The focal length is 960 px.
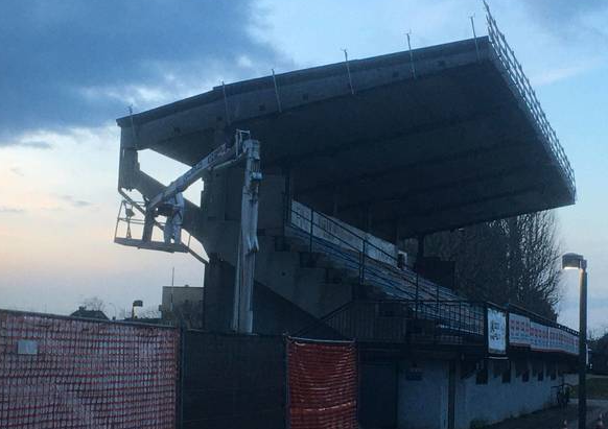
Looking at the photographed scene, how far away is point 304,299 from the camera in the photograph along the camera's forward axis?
30.1 metres

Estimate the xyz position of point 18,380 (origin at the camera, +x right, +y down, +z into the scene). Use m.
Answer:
(-2.87, 1.67, 9.69)

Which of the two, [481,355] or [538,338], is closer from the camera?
[481,355]

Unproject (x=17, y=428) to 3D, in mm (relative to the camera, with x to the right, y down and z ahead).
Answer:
(-2847, 2126, 9572)

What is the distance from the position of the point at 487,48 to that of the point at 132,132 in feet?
36.9

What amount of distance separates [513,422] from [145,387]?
2313cm

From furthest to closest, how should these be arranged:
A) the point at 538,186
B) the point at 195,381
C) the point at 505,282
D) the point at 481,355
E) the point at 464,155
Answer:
the point at 505,282 → the point at 538,186 → the point at 464,155 → the point at 481,355 → the point at 195,381

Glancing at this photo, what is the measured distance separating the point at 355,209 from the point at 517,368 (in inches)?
448

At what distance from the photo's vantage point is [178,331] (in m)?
12.9

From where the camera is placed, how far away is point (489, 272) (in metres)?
65.6

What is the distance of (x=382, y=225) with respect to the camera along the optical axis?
157 ft

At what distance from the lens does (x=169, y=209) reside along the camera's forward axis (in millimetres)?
29350

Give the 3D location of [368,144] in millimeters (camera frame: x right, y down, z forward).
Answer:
(2266, -2468, 33884)

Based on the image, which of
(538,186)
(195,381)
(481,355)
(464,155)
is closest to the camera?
(195,381)

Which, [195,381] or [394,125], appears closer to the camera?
[195,381]

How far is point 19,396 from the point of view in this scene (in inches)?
382

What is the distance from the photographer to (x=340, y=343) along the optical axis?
64.2 feet

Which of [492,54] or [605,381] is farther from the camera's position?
[605,381]

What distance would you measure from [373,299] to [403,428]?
4923 millimetres

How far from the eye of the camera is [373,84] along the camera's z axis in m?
28.6

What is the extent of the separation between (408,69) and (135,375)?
1840 cm

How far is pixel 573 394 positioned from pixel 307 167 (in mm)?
33325

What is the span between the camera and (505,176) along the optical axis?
42.3m
